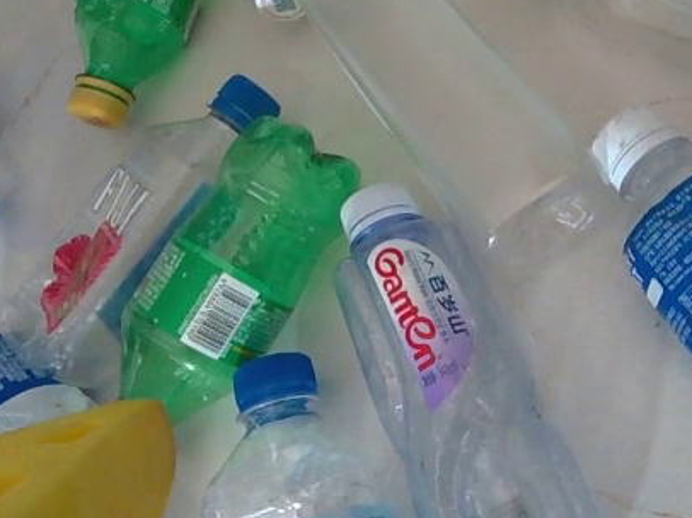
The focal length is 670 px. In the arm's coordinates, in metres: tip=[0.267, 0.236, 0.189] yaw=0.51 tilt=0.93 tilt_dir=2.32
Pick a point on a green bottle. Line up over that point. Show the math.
Green bottle: at (224, 273)
Spot straight below the gripper: (587, 475)
Error right in the picture: about -0.133 m
Error up in the picture: about 0.073 m
Picture right, in the arm's axes = (cos(yaw), sin(yaw)) = (cos(0.51), sin(0.51)) = (0.873, 0.488)
Picture up, in the arm's axes = (-sin(yaw), cos(yaw)) = (-0.488, 0.873)
Move = error right * picture right + error up * picture up = -0.133 * (0.873, 0.488) + 0.073 * (-0.488, 0.873) = (-0.152, -0.001) m
New position = tip + move = (0.267, 0.236) + (-0.152, -0.001) = (0.115, 0.235) m
Distance to move = sqrt((-0.152)^2 + (-0.001)^2) = 0.152 m
Lined up to begin with (within 0.02 m)? 0.152 >= 0.02, so no
